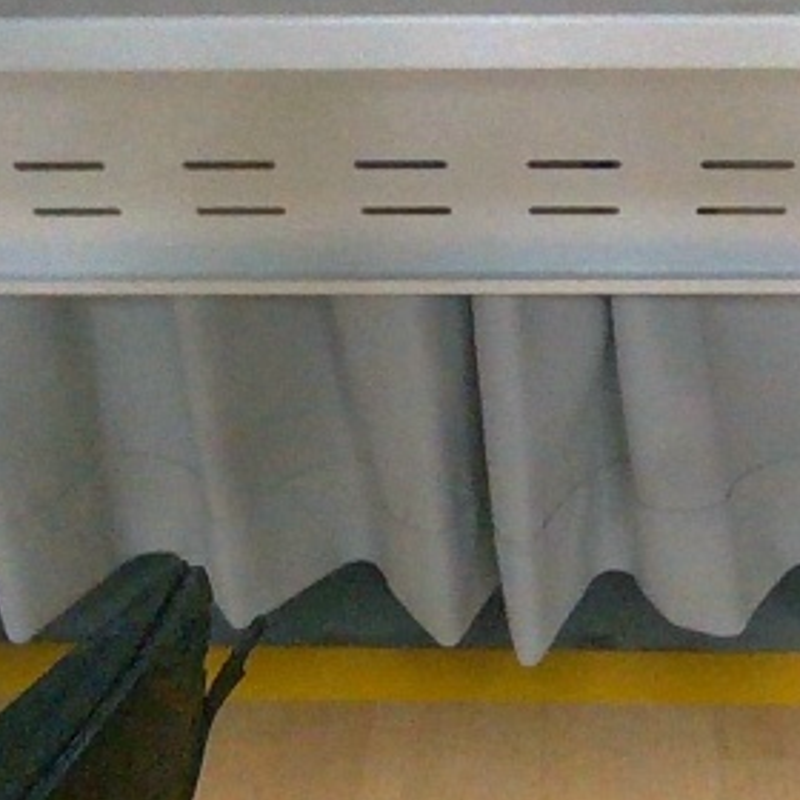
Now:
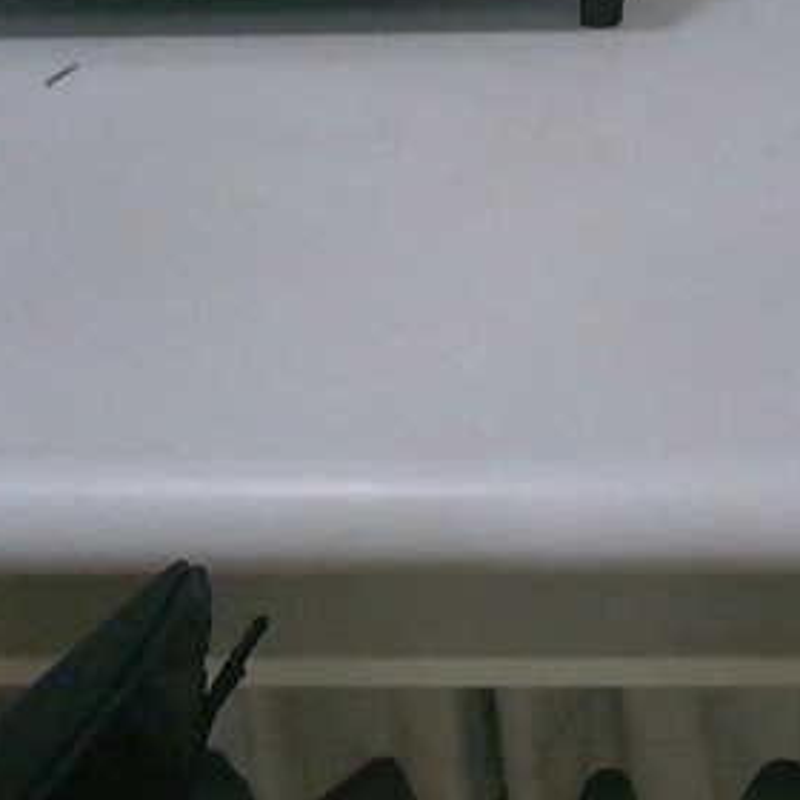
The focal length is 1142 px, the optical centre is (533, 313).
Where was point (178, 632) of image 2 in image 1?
on the gripper
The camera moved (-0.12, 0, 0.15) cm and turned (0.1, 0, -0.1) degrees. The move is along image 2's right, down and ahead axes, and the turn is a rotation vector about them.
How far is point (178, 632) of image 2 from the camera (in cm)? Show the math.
Match in image 1: it moves with the camera, so can't triangulate
Depth ≈ 9.3 cm
